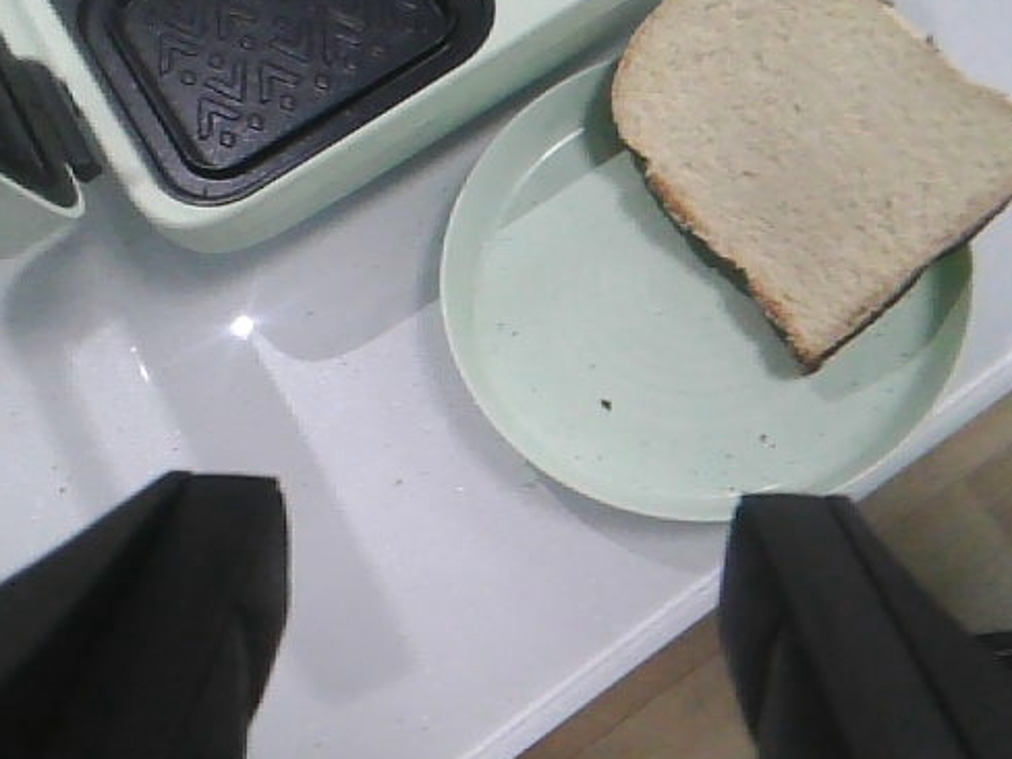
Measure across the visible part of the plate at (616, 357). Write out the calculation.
Actual span ≈ 17.5 cm
Opposite edges: (456, 206), (901, 436)
Span in the image = √((901 − 456)² + (436 − 206)²) = 501 px
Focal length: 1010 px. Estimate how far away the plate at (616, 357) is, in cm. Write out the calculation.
Distance from the camera = focal length × actual span ÷ span in the image = 1010 × 17.5 ÷ 501 = 35.3 cm
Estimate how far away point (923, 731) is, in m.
0.076
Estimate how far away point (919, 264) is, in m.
0.338
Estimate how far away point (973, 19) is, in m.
0.409
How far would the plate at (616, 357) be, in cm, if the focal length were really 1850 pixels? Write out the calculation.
Distance from the camera = focal length × actual span ÷ span in the image = 1850 × 17.5 ÷ 501 = 64.6 cm
